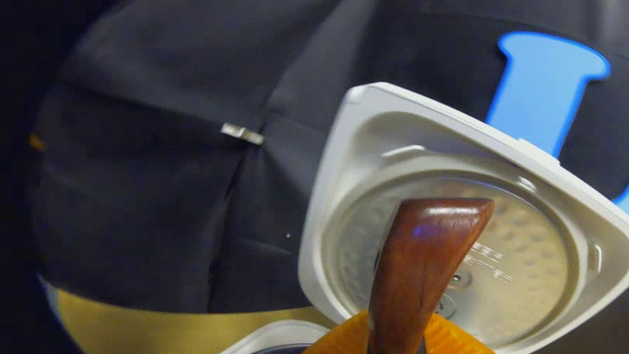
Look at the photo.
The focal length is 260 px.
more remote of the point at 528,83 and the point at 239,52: point at 239,52
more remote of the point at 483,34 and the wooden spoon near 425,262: point at 483,34
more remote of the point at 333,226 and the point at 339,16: point at 339,16
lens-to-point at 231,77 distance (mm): 559
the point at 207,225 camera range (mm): 619
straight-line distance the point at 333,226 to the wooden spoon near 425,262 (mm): 115
